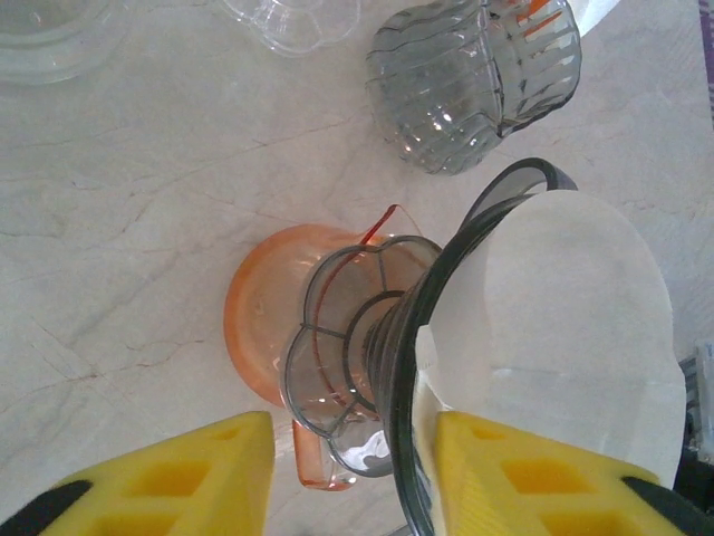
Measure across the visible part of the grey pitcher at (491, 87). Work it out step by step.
True span ≈ 11.7 cm
Opposite edges: (367, 87), (576, 87)
Span in pixels = 576 − 367 = 209 px
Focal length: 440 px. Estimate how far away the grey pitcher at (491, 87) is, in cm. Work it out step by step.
Distance from the camera = focal length × true span / span in pixels = 440 × 11.7 / 209 = 24.6 cm
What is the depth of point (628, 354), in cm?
13.2
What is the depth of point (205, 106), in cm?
23.4
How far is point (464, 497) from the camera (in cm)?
7.2
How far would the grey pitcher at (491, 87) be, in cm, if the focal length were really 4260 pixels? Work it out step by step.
Distance from the camera = focal length × true span / span in pixels = 4260 × 11.7 / 209 = 238.5 cm
